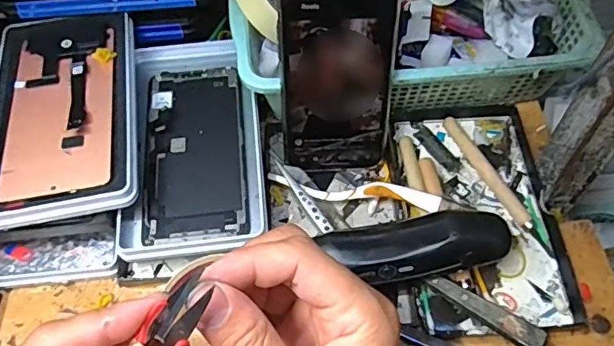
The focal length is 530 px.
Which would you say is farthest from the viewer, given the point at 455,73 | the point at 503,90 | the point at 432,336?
the point at 503,90

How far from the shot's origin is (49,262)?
14.93 inches

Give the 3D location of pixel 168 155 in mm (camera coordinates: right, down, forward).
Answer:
(-104, -13, 401)

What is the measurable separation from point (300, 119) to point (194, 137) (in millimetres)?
85

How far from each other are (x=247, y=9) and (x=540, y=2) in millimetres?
229

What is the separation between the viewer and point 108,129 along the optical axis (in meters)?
0.37

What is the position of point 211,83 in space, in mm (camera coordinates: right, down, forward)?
(-78, -72, 434)

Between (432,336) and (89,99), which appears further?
(89,99)

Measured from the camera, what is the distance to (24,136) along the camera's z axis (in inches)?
14.61

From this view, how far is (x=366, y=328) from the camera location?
218 millimetres

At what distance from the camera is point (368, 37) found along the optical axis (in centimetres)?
34.6

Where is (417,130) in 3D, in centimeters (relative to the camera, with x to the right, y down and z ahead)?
(9.0, -3.5, 43.5)

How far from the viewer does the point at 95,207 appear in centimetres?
34.7

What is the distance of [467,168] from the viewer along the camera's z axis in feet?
1.36

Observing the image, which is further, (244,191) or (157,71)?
(157,71)

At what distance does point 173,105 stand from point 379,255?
0.670ft

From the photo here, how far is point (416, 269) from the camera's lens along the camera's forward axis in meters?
0.34

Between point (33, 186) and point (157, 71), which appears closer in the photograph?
point (33, 186)

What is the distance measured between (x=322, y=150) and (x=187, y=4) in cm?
16.2

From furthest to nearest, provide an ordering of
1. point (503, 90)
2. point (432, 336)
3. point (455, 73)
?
point (503, 90)
point (455, 73)
point (432, 336)

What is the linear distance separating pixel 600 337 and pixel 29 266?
391mm

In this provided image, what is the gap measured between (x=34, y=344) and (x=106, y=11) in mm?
317

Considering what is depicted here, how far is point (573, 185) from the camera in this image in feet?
1.23
